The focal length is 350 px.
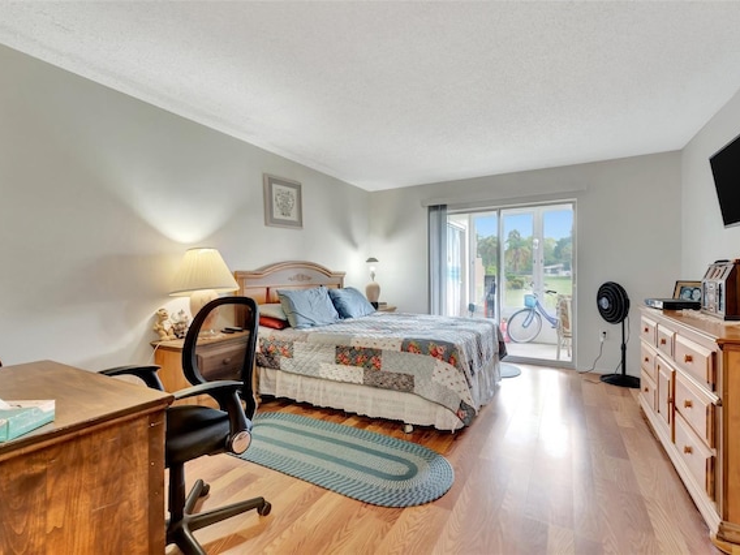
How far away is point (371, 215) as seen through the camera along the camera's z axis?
5451 millimetres

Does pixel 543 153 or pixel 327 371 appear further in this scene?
pixel 543 153

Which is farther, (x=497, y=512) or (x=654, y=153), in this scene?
(x=654, y=153)

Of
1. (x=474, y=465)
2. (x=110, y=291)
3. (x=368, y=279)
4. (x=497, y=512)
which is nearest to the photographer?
(x=497, y=512)

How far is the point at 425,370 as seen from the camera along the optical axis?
2505 millimetres

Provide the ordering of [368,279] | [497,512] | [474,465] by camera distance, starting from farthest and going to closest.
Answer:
[368,279]
[474,465]
[497,512]

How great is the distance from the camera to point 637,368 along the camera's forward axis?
3.67 m

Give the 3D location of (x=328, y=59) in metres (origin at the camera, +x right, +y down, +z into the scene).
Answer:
(-0.24, -1.30, 2.11)

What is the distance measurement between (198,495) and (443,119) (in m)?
3.02

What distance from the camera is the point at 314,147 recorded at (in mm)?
3648

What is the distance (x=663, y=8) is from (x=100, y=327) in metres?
3.69

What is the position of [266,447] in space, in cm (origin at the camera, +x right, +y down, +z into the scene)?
(-68, 113, 237)

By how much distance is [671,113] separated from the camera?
271 cm

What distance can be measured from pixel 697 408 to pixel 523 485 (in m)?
0.93

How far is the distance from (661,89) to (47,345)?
4.32 metres

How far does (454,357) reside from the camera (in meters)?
2.45

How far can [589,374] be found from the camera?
3824 mm

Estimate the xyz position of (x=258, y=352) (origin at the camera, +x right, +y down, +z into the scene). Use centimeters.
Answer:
(-100, 68, 326)

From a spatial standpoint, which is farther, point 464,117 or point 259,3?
point 464,117

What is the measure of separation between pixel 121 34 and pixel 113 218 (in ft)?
3.72

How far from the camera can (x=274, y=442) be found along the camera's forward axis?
244 centimetres

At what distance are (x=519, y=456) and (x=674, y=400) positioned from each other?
94 cm

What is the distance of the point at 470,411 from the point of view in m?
2.49
